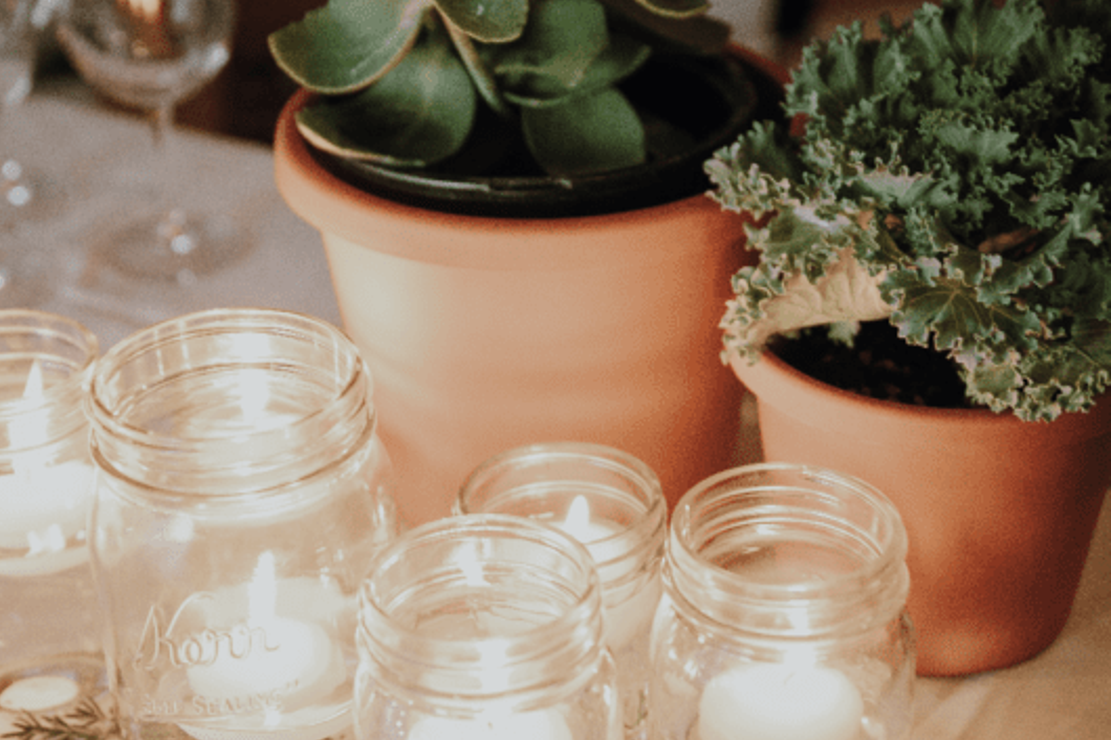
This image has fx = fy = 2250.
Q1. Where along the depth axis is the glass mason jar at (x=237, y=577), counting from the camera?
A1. 68.6 centimeters

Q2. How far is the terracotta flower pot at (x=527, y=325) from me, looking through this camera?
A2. 73.1 centimeters

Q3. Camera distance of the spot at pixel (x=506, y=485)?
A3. 72.7 centimeters

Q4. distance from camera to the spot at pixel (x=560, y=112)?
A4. 73.9 centimeters

